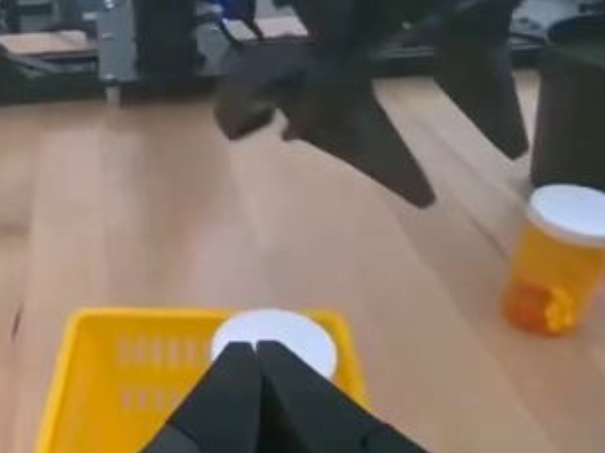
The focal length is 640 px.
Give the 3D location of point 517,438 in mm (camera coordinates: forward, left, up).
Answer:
(295, -94, -94)

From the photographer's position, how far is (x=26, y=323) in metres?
0.32

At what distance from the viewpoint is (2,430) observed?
263 mm

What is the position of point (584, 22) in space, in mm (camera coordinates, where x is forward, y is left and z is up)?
(467, -182, 133)

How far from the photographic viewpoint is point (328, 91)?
0.988 ft

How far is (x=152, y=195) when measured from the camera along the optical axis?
434 millimetres

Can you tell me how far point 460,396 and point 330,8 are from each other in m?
0.19

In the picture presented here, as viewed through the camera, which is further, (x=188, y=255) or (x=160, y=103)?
(x=160, y=103)

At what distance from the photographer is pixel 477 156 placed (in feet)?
1.69

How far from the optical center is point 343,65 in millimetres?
303

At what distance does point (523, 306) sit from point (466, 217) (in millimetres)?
103

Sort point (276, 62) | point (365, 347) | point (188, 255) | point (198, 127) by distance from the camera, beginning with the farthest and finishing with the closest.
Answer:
point (198, 127)
point (188, 255)
point (365, 347)
point (276, 62)

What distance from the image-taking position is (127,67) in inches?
21.96

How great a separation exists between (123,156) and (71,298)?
16.6cm

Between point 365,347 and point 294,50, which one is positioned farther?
point 365,347

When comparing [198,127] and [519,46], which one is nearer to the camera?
[198,127]

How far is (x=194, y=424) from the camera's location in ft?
0.24

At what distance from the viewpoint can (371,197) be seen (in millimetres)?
455

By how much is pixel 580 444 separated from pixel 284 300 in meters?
0.15

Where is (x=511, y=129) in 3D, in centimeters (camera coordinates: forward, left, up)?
(34.3, -10.1, 4.8)

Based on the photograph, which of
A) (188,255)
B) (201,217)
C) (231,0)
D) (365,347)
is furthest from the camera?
(231,0)

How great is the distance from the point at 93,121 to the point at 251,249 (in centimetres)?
21.8

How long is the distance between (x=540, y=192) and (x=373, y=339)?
0.11 m
